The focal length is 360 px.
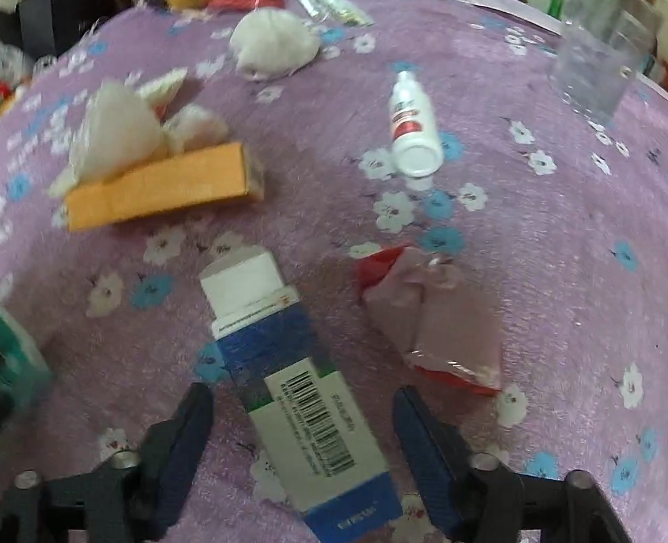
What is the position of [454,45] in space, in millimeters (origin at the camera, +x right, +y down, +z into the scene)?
(126, -229, 292)

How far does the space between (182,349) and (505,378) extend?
15.6 cm

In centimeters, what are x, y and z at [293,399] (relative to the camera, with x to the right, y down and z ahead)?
(-1.3, 4.1, 11.0)

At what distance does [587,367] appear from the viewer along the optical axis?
15.4cm

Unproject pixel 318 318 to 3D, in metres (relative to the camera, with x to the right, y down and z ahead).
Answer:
(-0.007, 0.022, 0.163)

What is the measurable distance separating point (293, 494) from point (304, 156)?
0.18 m

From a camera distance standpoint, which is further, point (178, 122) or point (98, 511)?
point (178, 122)

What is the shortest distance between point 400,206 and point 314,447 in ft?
0.46

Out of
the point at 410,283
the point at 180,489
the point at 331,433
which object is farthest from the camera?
the point at 410,283

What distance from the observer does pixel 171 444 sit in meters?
0.08

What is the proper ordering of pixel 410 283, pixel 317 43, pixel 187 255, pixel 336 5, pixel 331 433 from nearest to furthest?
pixel 331 433
pixel 410 283
pixel 187 255
pixel 317 43
pixel 336 5

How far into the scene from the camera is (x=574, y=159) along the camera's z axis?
0.746ft

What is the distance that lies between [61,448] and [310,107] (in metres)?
0.26

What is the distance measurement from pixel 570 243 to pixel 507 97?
0.480 ft

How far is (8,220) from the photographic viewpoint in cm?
19.0

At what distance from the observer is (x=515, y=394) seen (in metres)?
0.15

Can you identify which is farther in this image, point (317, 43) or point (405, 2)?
point (405, 2)

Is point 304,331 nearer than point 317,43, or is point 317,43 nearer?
point 304,331

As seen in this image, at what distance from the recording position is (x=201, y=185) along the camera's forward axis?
14.6 centimetres

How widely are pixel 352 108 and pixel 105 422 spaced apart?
0.25m

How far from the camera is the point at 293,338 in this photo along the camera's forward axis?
118 mm

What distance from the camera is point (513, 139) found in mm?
230

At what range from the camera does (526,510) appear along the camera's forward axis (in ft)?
0.20
